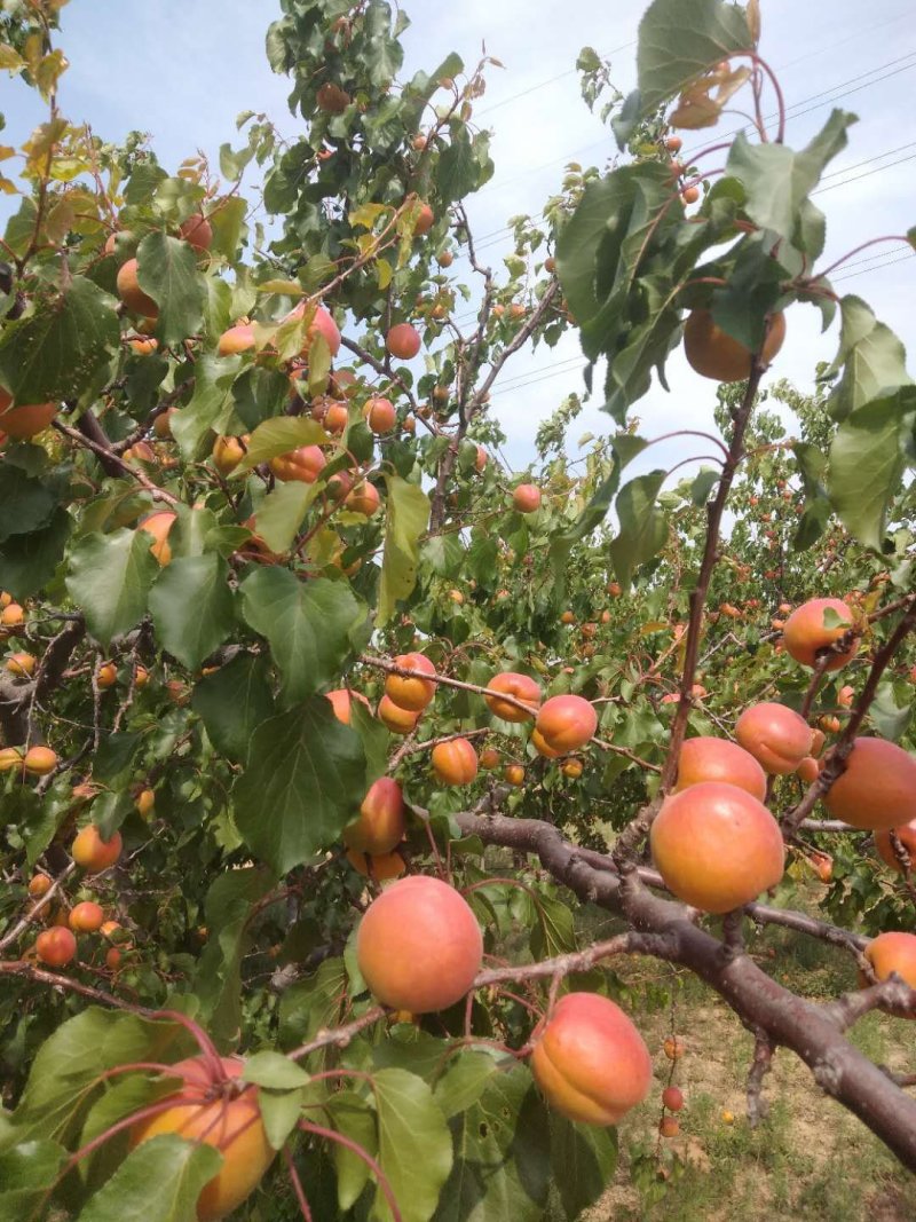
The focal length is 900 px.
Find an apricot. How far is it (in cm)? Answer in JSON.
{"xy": [717, 846], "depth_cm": 31.4}
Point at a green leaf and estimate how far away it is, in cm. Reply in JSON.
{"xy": [299, 785], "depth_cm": 37.4}
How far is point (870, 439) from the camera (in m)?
0.291
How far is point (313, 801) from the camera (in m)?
0.372
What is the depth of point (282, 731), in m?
0.373
